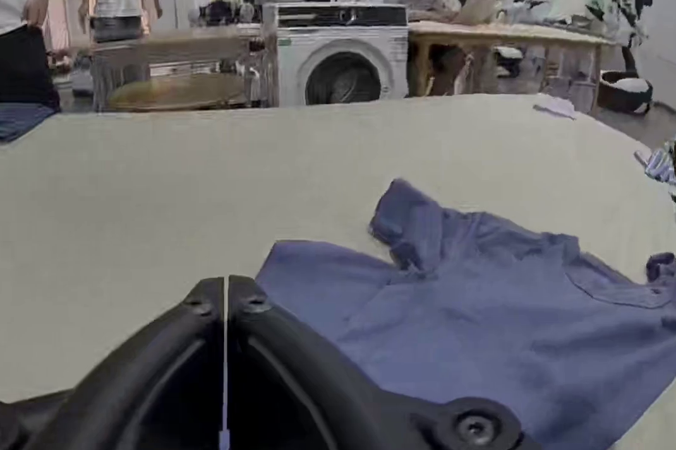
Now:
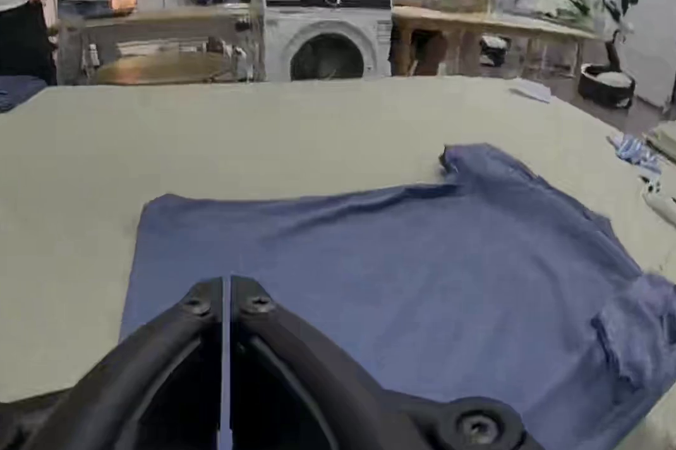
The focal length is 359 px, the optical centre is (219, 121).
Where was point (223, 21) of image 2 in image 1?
[236, 41]
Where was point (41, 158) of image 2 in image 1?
[42, 193]
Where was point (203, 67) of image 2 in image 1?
[216, 90]
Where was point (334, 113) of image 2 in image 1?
[351, 140]
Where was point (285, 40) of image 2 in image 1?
[299, 60]
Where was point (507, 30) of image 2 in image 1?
[523, 40]
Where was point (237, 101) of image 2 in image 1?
[247, 127]
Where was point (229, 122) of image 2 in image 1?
[240, 152]
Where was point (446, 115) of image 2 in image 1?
[469, 137]
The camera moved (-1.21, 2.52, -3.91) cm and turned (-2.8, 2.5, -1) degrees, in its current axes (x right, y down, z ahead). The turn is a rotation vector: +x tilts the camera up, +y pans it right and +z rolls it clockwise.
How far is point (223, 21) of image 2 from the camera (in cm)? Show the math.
Match in image 1: (236, 41)
Lens distortion: small
Corrected for the turn = (236, 41) rotated by (2.8, -2.5, 1) degrees = (222, 23)
Disparity in y = 23 - 21 = 2 px, too small to triangulate
Estimated depth ≈ 154.9 cm
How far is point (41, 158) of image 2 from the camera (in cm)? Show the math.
Match in image 1: (42, 193)
Lens distortion: too large to triangulate
Estimated depth ≈ 61.6 cm
